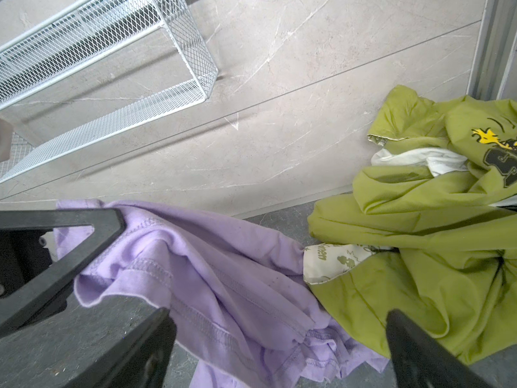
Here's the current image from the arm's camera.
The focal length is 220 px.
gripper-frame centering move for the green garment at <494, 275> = right 24.2 cm / down 9.7 cm
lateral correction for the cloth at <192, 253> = left 5.8 cm
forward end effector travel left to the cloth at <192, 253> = 5.4 cm
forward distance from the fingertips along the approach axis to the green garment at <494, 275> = 11.4 cm
